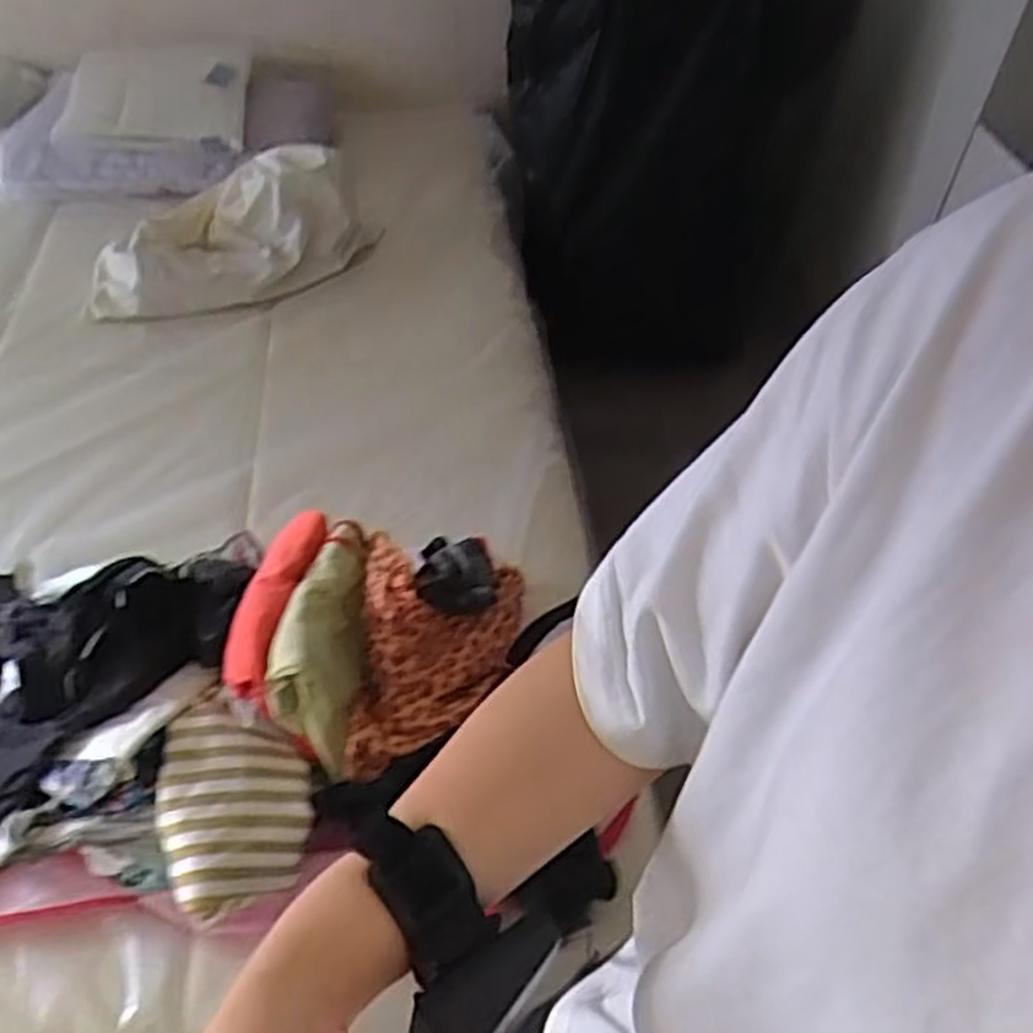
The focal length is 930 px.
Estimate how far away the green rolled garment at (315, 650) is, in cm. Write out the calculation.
Edges: (356, 524), (321, 767)
True size ≈ 25.7 cm
Apparent size = √((356 − 321)² + (767 − 524)²) = 246 px
Distance = focal length × true size ÷ apparent size = 930 × 25.7 ÷ 246 = 97.2 cm
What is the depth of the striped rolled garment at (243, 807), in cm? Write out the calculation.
Edges: (214, 688), (214, 923)
True size ≈ 22.2 cm
Apparent size = 923 − 688 = 235 px
Distance = focal length × true size ÷ apparent size = 930 × 22.2 ÷ 235 = 87.9 cm
